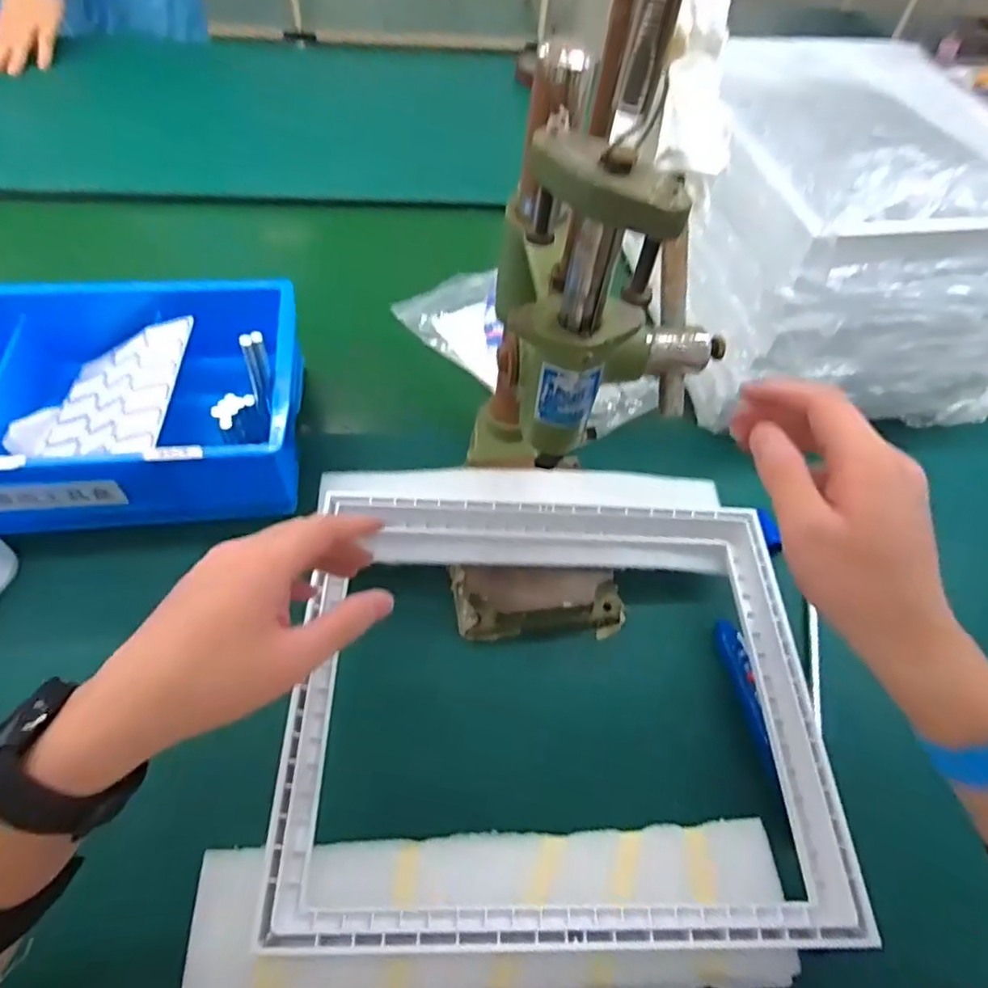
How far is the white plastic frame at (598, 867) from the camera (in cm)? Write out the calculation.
Edges: (260, 938), (882, 938)
Real size ~ 39.9 cm
Size in pixels = 882 - 260 = 622 px
Focal length ~ 630 px
Distance = focal length * real size / size in pixels = 630 * 39.9 / 622 = 40.4 cm
